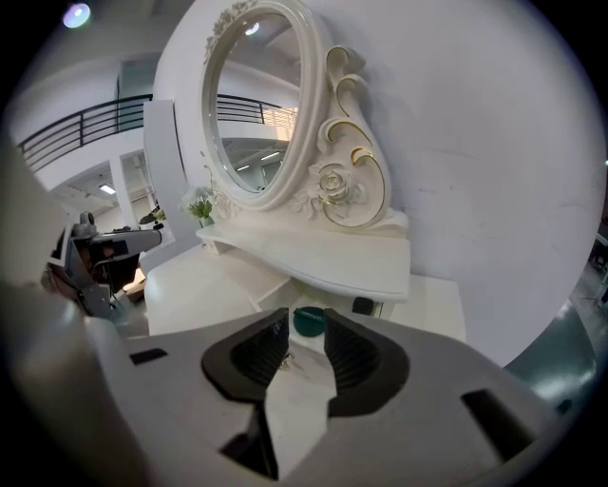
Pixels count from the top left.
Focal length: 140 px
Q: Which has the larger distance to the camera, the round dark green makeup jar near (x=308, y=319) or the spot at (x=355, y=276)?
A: round dark green makeup jar near (x=308, y=319)
